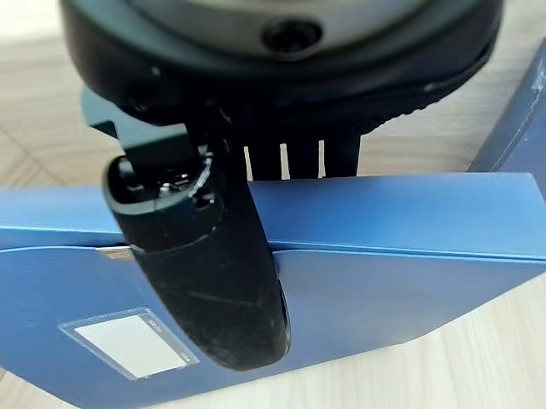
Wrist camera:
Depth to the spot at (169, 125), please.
5.6 centimetres

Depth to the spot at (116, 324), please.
13.5 centimetres

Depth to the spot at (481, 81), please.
17.7 centimetres

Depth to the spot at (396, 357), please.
23.3 centimetres

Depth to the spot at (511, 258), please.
8.5 centimetres

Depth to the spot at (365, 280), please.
11.8 centimetres

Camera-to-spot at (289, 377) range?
22.9 centimetres

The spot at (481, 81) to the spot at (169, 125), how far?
21.8 centimetres

